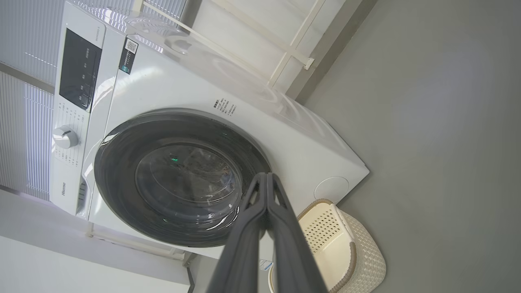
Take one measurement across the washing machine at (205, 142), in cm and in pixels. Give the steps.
Real span: about 76.1 cm
Edge pixels: (54, 100), (354, 185)
Span in pixels = sqrt((354 - 54)^2 + (185 - 100)^2) = 312 px
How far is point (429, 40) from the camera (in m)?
0.551
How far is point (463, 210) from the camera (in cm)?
34.3
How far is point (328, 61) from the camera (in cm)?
97.2
